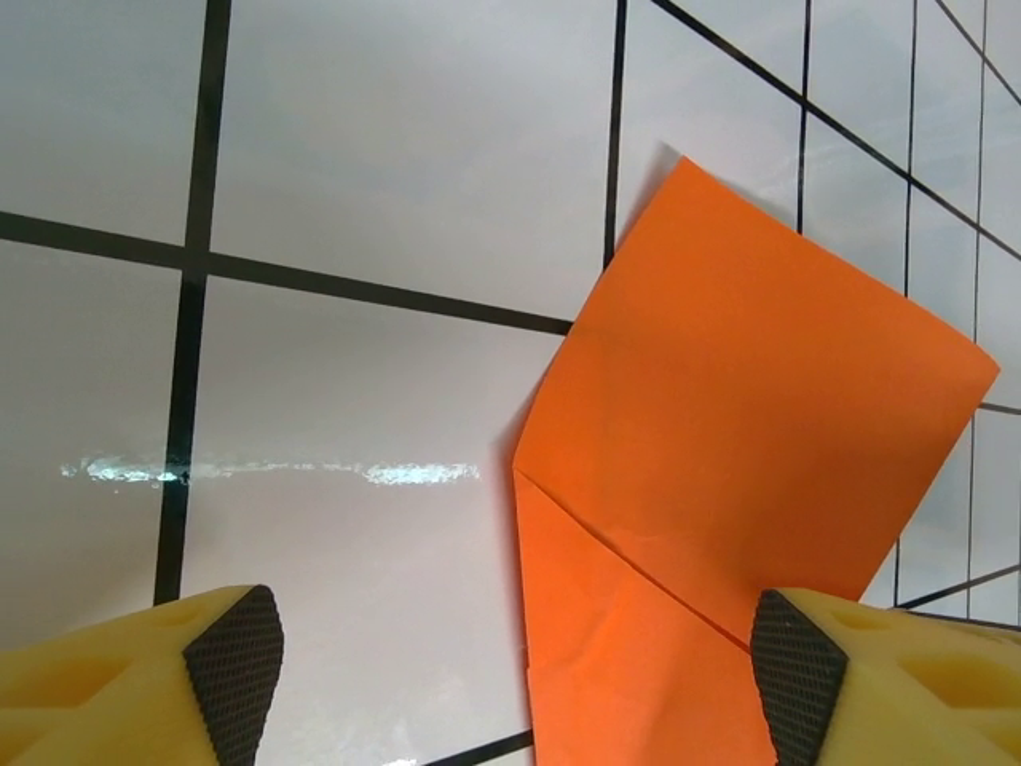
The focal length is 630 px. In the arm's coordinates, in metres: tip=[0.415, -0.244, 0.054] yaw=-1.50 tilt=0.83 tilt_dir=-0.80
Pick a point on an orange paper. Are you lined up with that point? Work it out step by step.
Orange paper: pixel (750, 414)
Going straight down, the gripper lands at: (377, 562)
Offset right in the image ≈ 0.113 m
Offset up in the image ≈ 0.028 m
Image right, in the arm's axes = (cos(yaw), sin(yaw)) = (cos(-1.50), sin(-1.50)) = (0.071, -0.997)
Image up, in the arm's axes = (-sin(yaw), cos(yaw)) = (0.997, 0.071)
Move = offset right × image right + offset up × image up = 0.113 × (0.071, -0.997) + 0.028 × (0.997, 0.071) = (0.036, -0.111) m
Target = tip + move = (0.415, -0.244) + (0.036, -0.111) = (0.451, -0.355) m
Length of the move = √(0.036² + (-0.111)²) = 0.117 m
Lined up (within 0.02 m)? 0.117 ≥ 0.02, so no
